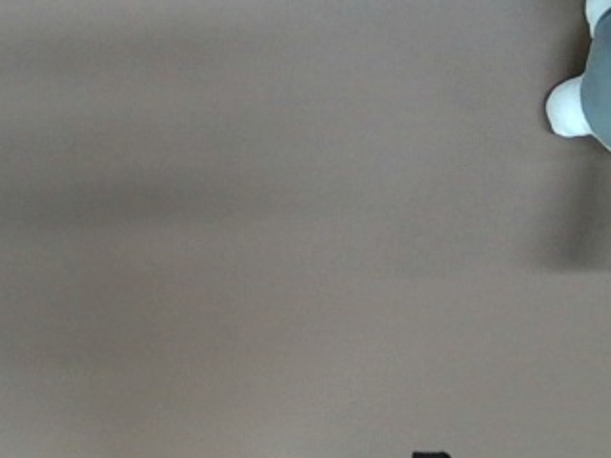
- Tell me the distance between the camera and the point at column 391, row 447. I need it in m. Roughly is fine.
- 0.63 meters
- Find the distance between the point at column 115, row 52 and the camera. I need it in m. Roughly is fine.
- 0.50 meters
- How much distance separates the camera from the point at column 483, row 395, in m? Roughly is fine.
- 0.62 meters
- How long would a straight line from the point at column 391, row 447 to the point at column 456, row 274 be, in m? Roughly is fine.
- 0.16 meters
